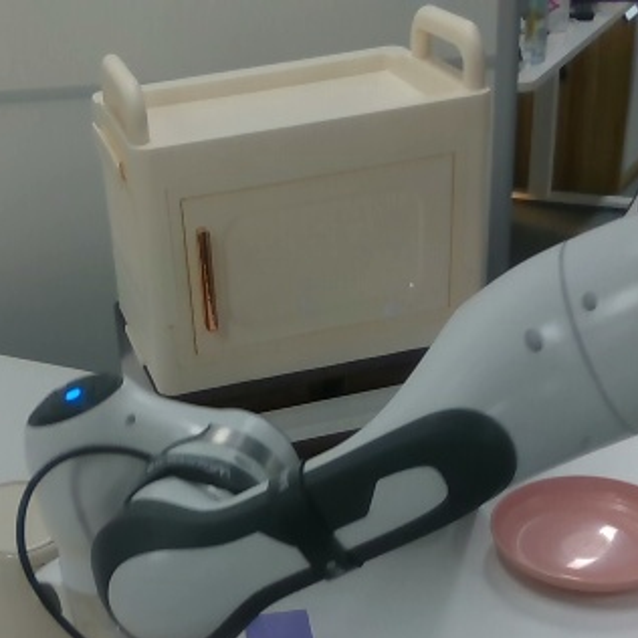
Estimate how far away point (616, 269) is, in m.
0.607
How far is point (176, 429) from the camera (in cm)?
77.2
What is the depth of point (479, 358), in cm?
63.3
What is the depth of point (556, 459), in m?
0.649
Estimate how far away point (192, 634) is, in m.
0.701
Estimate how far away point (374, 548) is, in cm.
66.1
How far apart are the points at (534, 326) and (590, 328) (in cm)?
2.8
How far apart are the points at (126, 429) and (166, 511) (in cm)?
9.3
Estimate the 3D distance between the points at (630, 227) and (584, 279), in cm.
3.6
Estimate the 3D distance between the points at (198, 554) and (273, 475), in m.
0.104
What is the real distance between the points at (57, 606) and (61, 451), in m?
0.163
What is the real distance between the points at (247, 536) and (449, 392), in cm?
13.2
